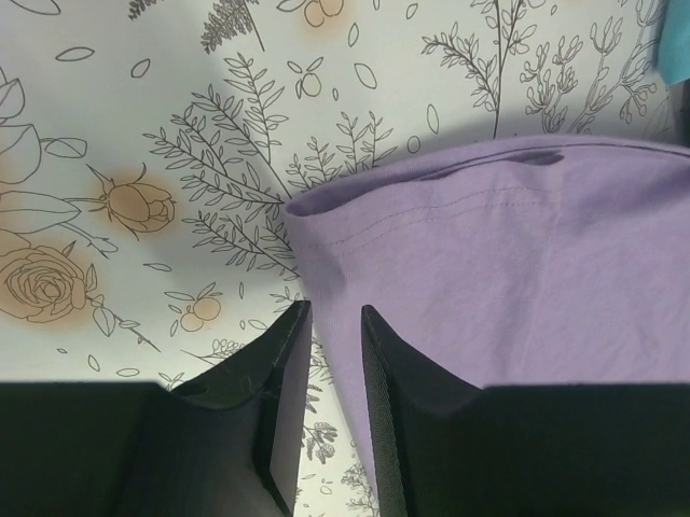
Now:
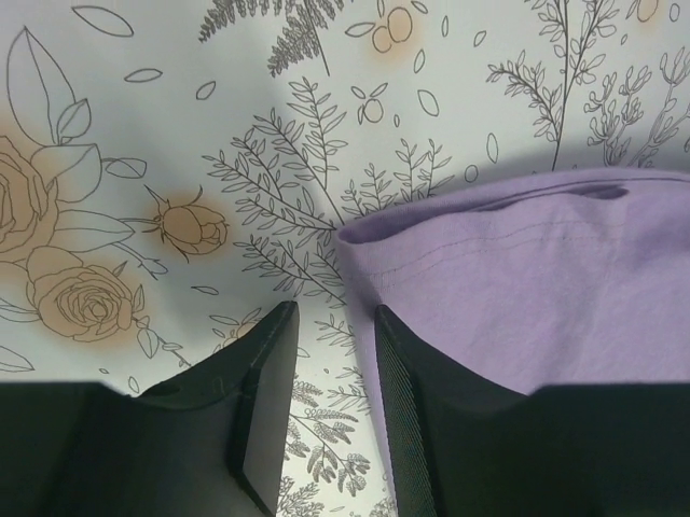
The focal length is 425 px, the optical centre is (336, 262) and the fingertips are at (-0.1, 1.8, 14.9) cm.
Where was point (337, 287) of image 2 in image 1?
[289, 259]
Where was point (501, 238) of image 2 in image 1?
[446, 206]
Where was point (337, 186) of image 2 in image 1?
[282, 161]
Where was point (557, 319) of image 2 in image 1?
[508, 283]
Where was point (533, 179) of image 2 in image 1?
[472, 147]
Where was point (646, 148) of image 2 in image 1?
[583, 115]
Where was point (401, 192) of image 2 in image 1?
[345, 164]
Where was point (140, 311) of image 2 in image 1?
[94, 290]
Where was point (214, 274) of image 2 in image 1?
[164, 250]
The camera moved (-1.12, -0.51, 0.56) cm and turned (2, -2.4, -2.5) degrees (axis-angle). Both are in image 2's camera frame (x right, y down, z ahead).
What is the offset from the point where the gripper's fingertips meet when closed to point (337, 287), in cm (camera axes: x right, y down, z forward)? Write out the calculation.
Same point in image 1: (289, 259)
Lens distortion: small
Without the rotation = (289, 259) rotated by (-2, 2.4, 2.5) degrees = (307, 272)
Parallax in x = 307 - 337 = -30 px
Pixels from centre = 307 - 336 = -29 px
Depth = (focal length × move right - pixels from centre × move ahead) / parallax = (425 × (-1.12) - (-29) × 0.56) / (-30) = (-476 - (-16.24)) / (-30) = -459.76 / (-30) = 15.3 cm
Right of the camera = (x - centre x) × depth / focal length = (337 - 336) × 15.3 / 425 = 0.0 cm
Down from the camera = (y - centre y) × depth / focal length = (287 - 262) × 15.3 / 425 = 0.9 cm
Offset = (right, down, depth) - fingertips = (0.0, 0.9, 15.3) - (-0.1, 1.8, 14.9) = (0.1, -0.9, 0.4) cm
Between the fingers? maybe
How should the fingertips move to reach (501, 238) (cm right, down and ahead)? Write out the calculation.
Same point in image 1: (446, 206)
Lens distortion: small
Without the rotation = (446, 206) rotated by (-2, 2.4, 2.5) degrees = (467, 226)
Parallax in x = 467 - 501 = -34 px
Pixels from centre = 467 - 336 = 131 px
Depth = (focal length × move right - pixels from centre × move ahead) / parallax = (425 × (-1.12) - 131 × 0.56) / (-34) = (-476 - 73.36) / (-34) = -549.36 / (-34) = 16.2 cm
Right of the camera = (x - centre x) × depth / focal length = (501 - 336) × 16.2 / 425 = 6.3 cm
Down from the camera = (y - centre y) × depth / focal length = (238 - 262) × 16.2 / 425 = -0.9 cm
Offset = (right, down, depth) - fingertips = (6.3, -0.9, 16.2) - (-0.1, 1.8, 14.9) = (6.4, -2.7, 1.3) cm
Between the fingers? no
